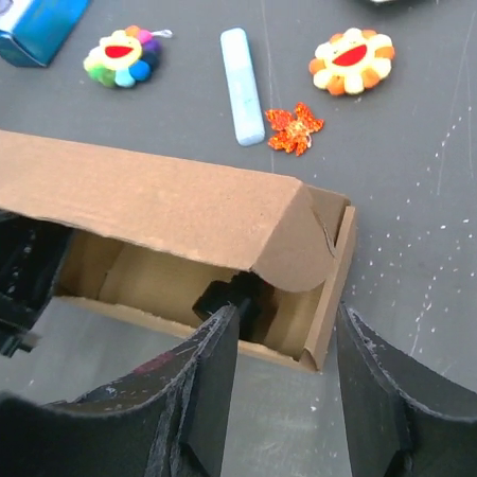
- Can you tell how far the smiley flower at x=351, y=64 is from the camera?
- ~326 mm
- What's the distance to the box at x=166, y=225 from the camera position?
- ~158 mm
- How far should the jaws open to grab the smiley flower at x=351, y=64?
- ~67 mm
